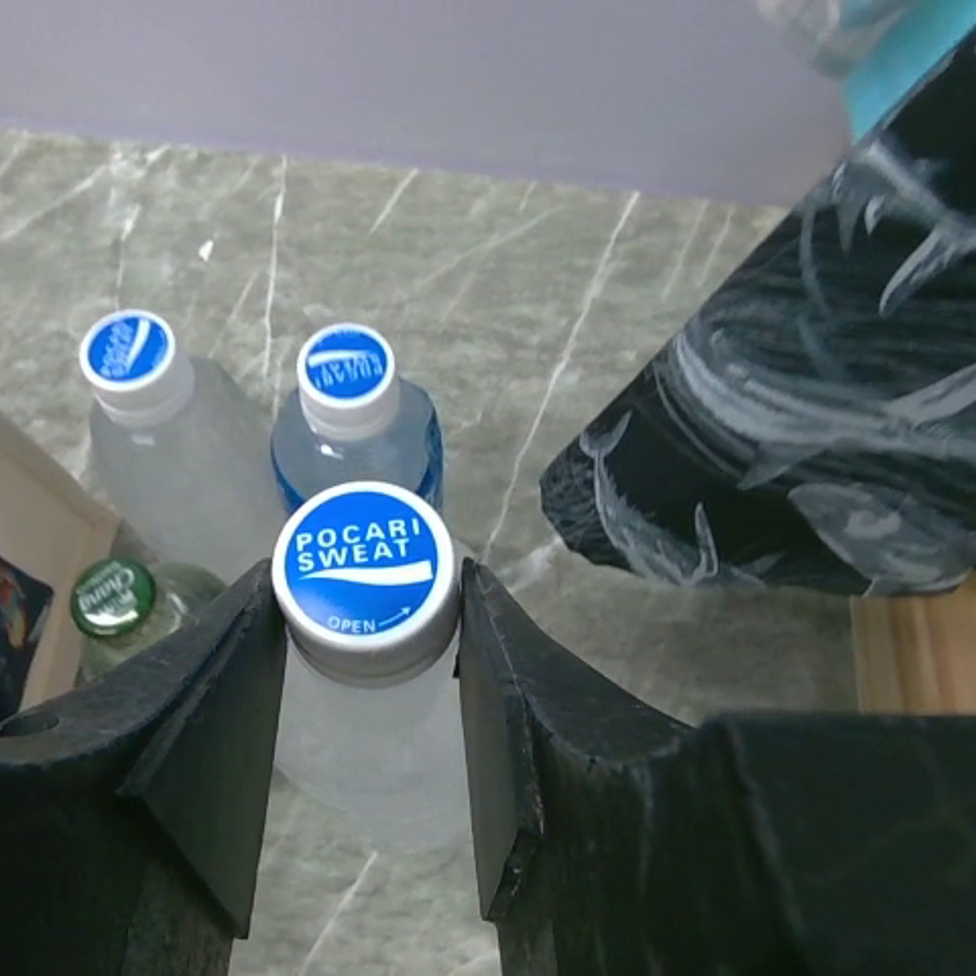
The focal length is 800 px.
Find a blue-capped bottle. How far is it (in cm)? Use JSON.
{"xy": [354, 421], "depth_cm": 23.9}
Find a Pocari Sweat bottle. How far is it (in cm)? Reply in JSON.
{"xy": [177, 436], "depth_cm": 26.3}
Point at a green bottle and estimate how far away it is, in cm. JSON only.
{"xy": [129, 604], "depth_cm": 24.8}
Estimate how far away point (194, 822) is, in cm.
8.3
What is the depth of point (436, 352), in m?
0.48
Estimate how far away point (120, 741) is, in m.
0.07
